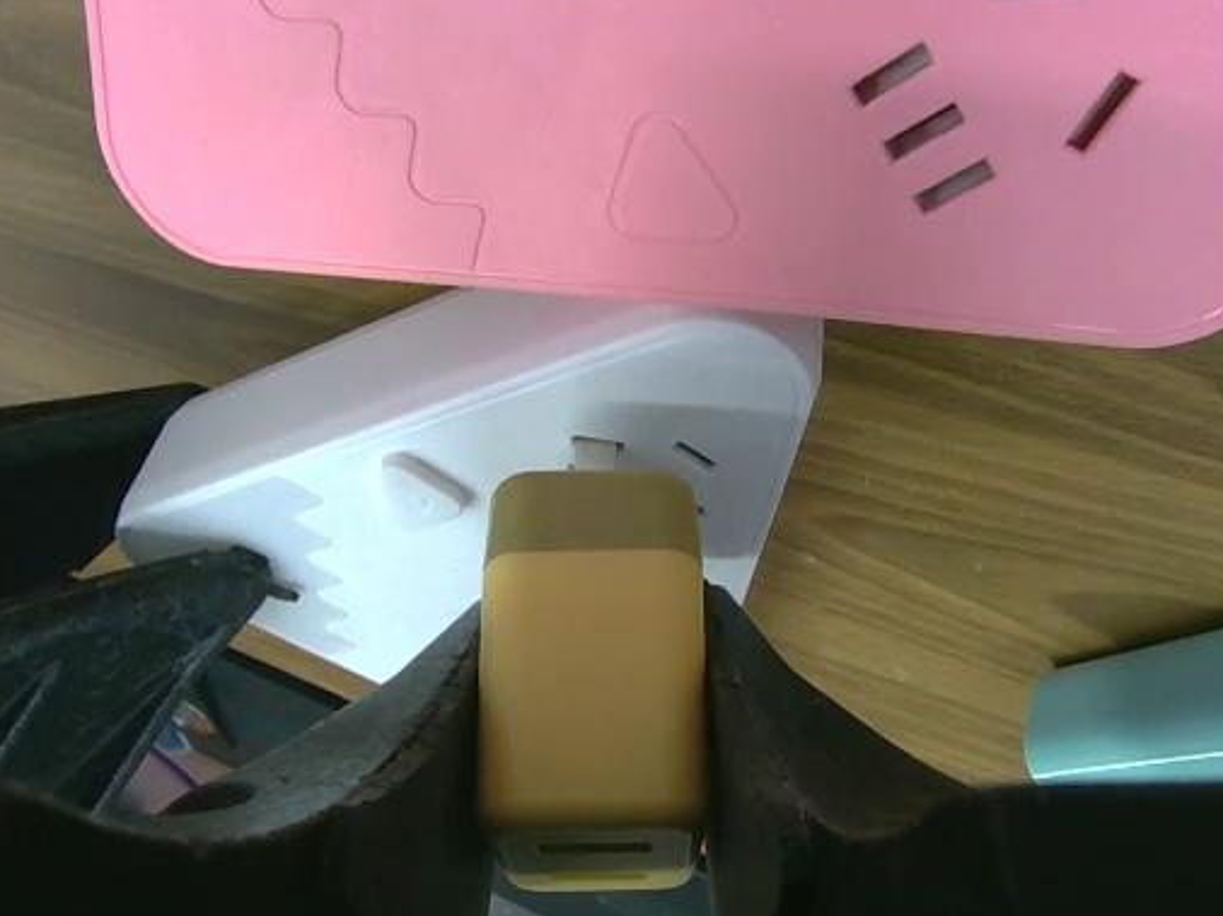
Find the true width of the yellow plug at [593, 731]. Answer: 1.0 in
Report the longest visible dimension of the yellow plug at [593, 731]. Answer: 2.0 in
